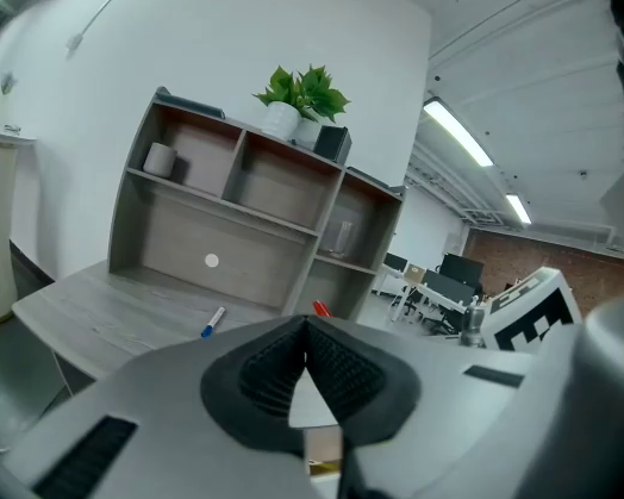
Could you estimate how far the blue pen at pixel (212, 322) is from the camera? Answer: around 17.9 inches
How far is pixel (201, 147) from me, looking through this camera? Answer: around 19.4 inches
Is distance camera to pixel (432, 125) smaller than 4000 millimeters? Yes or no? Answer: yes
